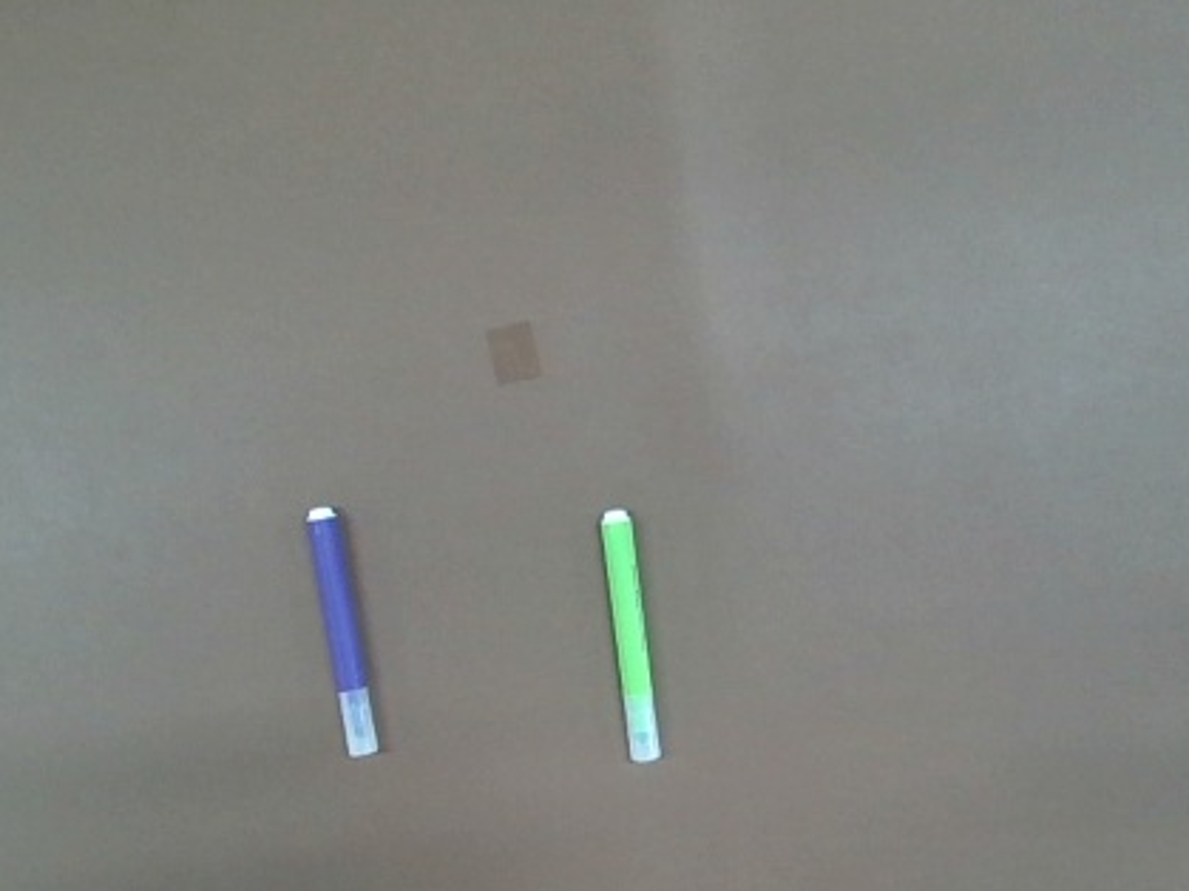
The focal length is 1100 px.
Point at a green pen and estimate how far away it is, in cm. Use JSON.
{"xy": [634, 634], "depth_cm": 57.8}
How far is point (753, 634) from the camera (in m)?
0.581
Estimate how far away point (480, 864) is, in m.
0.594
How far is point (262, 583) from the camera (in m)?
0.586
